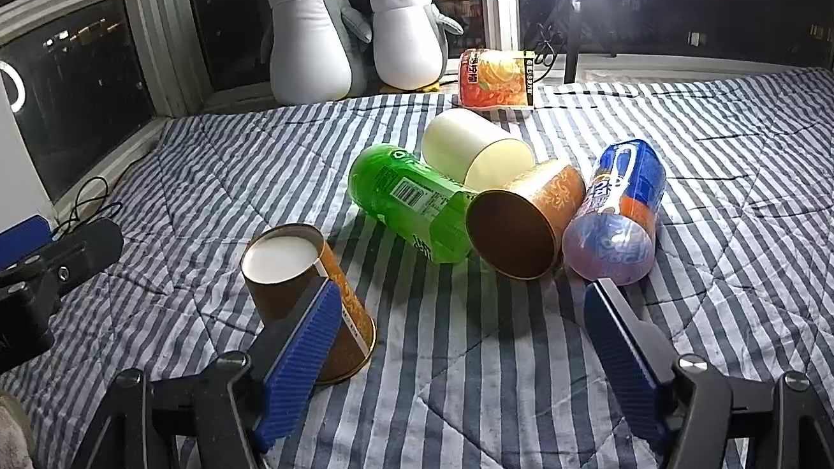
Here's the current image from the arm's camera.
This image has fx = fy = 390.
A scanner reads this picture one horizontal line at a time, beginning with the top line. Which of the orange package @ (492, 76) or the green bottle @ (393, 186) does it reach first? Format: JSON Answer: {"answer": "the orange package"}
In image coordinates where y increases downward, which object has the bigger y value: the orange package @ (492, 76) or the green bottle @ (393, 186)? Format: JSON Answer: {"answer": "the green bottle"}
